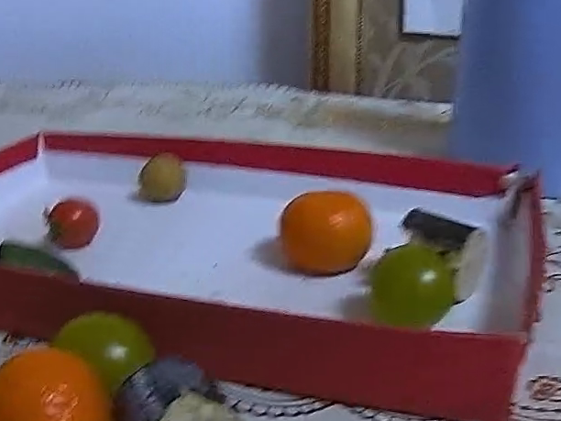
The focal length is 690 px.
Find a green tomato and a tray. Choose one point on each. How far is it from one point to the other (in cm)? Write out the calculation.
Green tomato: at (412, 283), depth ≈ 26.4 cm
Tray: at (193, 267), depth ≈ 33.0 cm
Offset in the image plane ≈ 9.5 cm
Depth offset = 33.0 - 26.4 = 6.6 cm
Distance = sqrt(offset in the image plane^2 + depth offset^2) = sqrt(9.5^2 + 6.6^2) = 11.6 cm
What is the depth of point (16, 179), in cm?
42.1
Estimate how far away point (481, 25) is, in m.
0.44
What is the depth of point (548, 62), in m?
0.41
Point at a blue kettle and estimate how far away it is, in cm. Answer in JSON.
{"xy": [560, 76], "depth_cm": 41.0}
